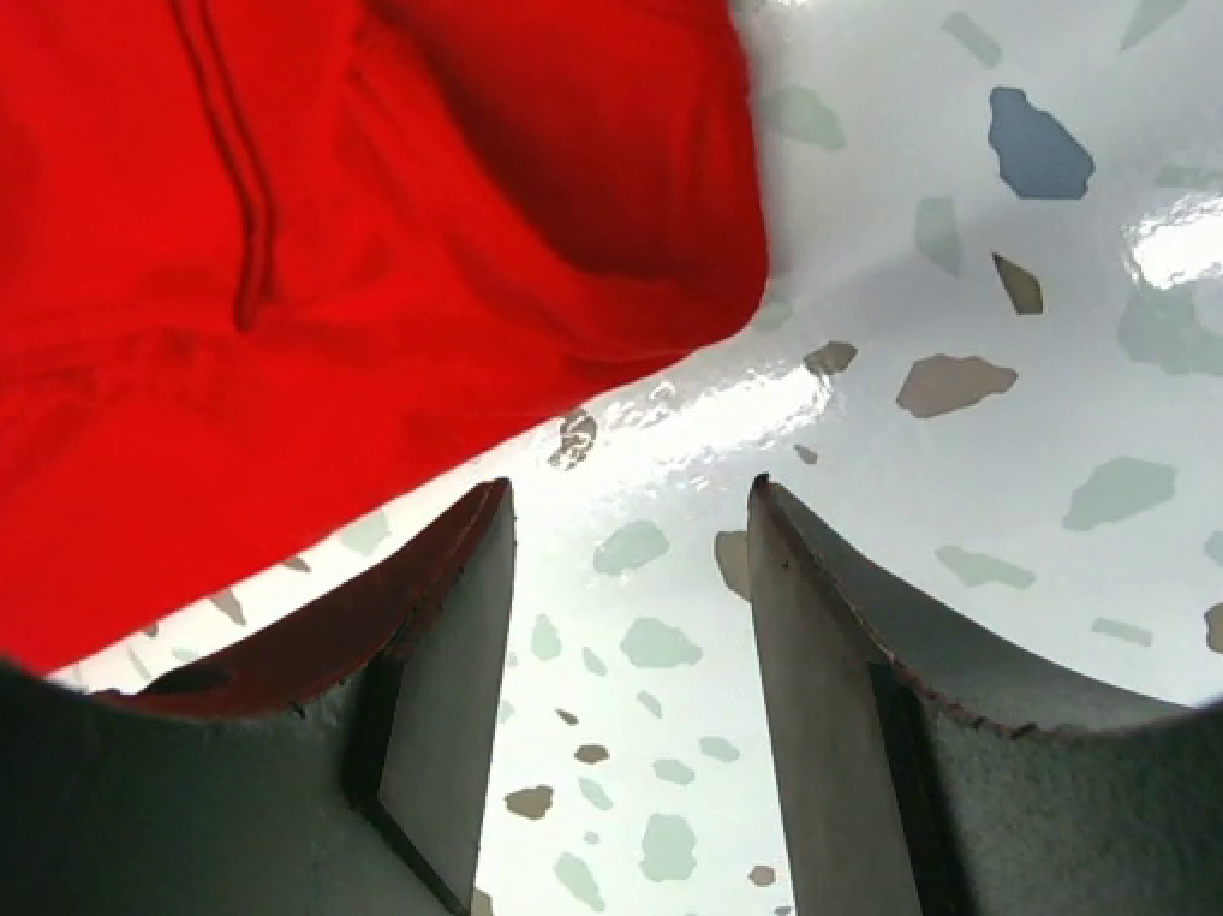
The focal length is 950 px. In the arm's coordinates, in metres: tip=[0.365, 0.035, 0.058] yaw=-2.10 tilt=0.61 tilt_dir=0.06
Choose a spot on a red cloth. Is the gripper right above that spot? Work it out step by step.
Red cloth: at (299, 138)
Where the gripper would land: (717, 398)
Gap right in the image ≈ -0.083 m
Gap up in the image ≈ 0.049 m
Image right, in the arm's axes = (cos(yaw), sin(yaw)) = (cos(-2.10), sin(-2.10)) = (-0.505, -0.863)
Image up, in the arm's axes = (-sin(yaw), cos(yaw)) = (0.863, -0.505)
Move = gap right * image right + gap up * image up = -0.083 * (-0.505, -0.863) + 0.049 * (0.863, -0.505) = (0.084, 0.047) m
New position = tip + move = (0.365, 0.035) + (0.084, 0.047) = (0.449, 0.082) m
Length of the move = sqrt(0.084^2 + 0.047^2) = 0.096 m
Lined up (within 0.02 m)? 0.096 >= 0.02, so no
